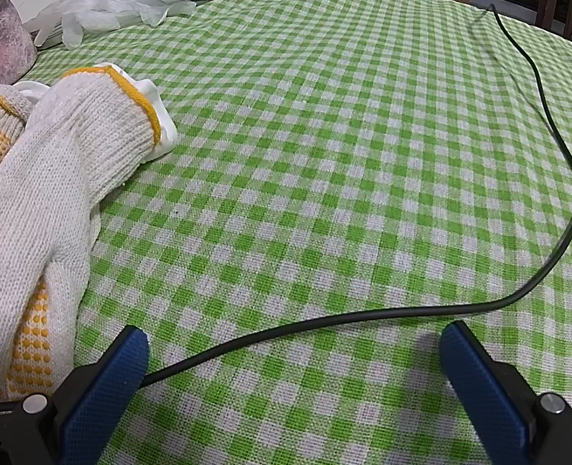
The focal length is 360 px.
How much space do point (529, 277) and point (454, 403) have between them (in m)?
0.062

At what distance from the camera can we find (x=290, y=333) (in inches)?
4.49

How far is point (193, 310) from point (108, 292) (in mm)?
37

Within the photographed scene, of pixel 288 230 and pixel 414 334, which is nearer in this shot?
pixel 414 334

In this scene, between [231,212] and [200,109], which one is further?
[200,109]

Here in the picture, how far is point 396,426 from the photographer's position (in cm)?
9.5

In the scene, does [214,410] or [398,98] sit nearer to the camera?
[214,410]

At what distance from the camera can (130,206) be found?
15.0 cm

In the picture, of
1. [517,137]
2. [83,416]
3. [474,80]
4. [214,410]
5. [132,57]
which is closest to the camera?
[83,416]

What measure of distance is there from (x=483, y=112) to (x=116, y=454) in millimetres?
243

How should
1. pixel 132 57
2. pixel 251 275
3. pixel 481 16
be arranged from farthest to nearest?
pixel 481 16 > pixel 132 57 > pixel 251 275

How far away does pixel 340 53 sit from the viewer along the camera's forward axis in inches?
8.76

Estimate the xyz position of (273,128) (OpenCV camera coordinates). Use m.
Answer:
(-0.006, -0.052, 0.175)

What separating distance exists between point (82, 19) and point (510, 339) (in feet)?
1.360

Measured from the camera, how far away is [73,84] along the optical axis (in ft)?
0.440

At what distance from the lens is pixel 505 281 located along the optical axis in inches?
4.75

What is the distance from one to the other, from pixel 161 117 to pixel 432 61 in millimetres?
186

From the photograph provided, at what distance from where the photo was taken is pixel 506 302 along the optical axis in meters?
0.114

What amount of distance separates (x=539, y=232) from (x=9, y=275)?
20.9 centimetres

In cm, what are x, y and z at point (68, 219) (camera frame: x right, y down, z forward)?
(-8.0, -0.5, 11.5)

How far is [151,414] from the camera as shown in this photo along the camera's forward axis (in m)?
0.099

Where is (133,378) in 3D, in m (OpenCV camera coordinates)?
(-0.046, 0.043, 0.094)

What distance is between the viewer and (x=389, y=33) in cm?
24.7
